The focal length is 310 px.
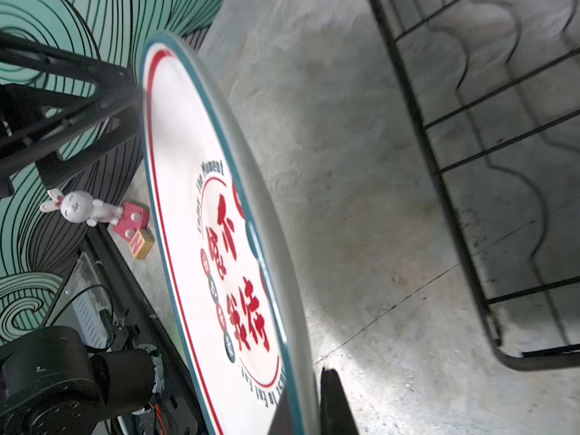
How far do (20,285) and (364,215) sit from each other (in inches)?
23.69

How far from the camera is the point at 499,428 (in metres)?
0.192

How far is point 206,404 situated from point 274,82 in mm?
320

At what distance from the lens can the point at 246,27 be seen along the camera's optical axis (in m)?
0.437

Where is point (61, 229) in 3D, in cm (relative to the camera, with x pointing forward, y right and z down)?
(55.5, -38.7, 1.8)

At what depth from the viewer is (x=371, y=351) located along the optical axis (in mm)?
249

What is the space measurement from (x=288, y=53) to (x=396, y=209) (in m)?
0.236

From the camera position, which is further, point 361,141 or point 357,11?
point 357,11

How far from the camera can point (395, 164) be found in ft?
0.877

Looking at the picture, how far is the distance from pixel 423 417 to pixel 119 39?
586mm

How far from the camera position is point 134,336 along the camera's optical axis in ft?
1.371

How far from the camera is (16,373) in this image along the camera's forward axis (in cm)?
27.4

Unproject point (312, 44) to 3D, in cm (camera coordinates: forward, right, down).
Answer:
(35.4, 2.8, -19.0)

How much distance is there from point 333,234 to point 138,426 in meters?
0.319

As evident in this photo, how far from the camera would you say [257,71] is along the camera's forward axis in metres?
0.401

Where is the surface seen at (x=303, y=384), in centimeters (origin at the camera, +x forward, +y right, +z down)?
(6.7, 0.3, 3.3)

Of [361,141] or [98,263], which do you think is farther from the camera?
[98,263]

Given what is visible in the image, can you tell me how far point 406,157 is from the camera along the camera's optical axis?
26.2 cm

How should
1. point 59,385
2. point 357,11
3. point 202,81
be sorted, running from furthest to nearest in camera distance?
point 357,11 > point 59,385 > point 202,81

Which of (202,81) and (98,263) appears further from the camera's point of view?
(98,263)

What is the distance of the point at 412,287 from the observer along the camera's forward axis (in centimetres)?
24.0

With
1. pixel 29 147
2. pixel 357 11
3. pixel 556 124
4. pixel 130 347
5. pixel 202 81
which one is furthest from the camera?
pixel 130 347

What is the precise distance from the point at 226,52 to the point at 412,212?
1.172 ft
